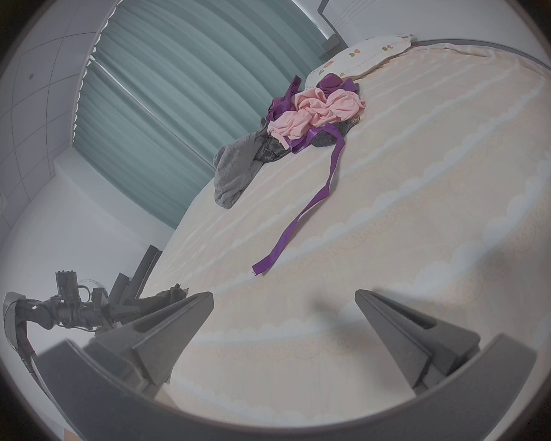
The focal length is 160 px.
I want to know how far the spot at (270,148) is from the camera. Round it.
41 cm.
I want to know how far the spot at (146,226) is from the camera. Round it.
219 cm.
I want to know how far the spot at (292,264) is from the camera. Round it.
16 cm.
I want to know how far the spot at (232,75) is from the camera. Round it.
104 cm.
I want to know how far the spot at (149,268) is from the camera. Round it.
198 cm.
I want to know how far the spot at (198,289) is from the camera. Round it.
29 cm.
